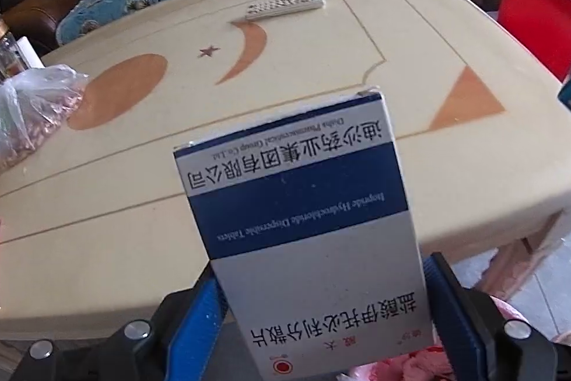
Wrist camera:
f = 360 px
### How far should the jaws open to grab the blue-and-white carton at (299, 202), in m? Digits only.
0.059

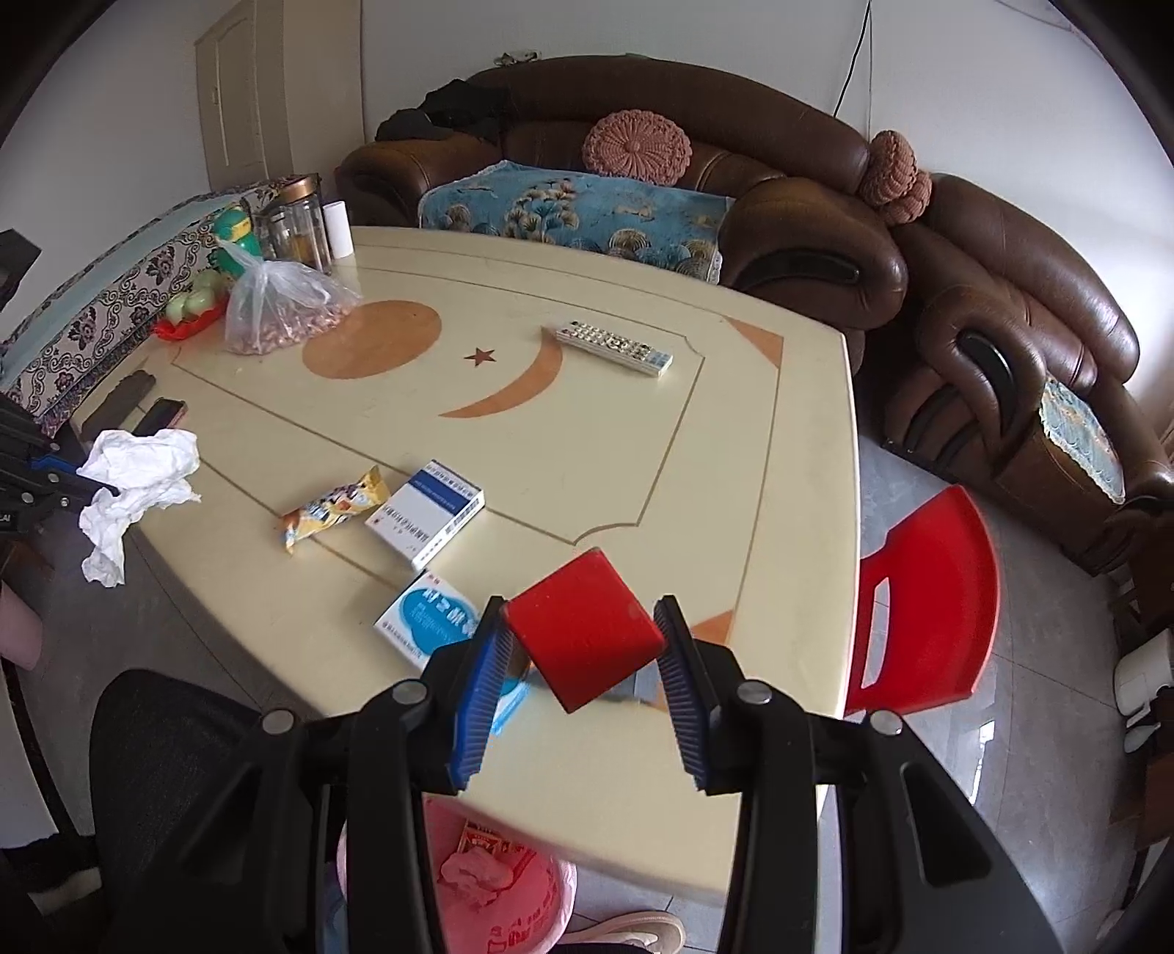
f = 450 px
### How far should the jaws open to grab the small red box, in m? Digits only.
0.028

